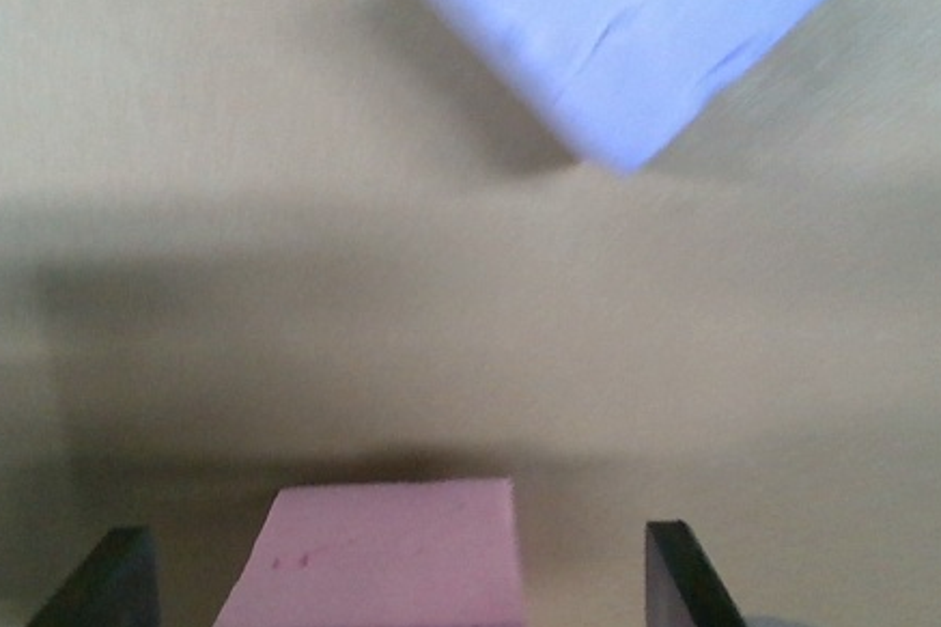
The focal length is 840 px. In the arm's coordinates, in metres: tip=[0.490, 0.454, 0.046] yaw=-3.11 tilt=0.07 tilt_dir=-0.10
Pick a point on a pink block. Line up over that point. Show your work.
Pink block: at (369, 625)
Where the gripper would land: (427, 441)
Gap right in the image ≈ -0.004 m
Gap up in the image ≈ -0.012 m
Image right, in the arm's axes = (cos(yaw), sin(yaw)) = (cos(-3.11), sin(-3.11)) = (-1.000, -0.032)
Image up, in the arm's axes = (-sin(yaw), cos(yaw)) = (0.032, -1.000)
Move = gap right × image right + gap up × image up = -0.004 × (-1.000, -0.032) + (-0.012) × (0.032, -1.000) = (0.004, 0.012) m
Target = tip + move = (0.490, 0.454) + (0.004, 0.012) = (0.494, 0.466) m
Distance to move = √(0.004² + 0.012²) = 0.013 m
Lined up to begin with (within 0.02 m)? 0.013 < 0.02, so yes
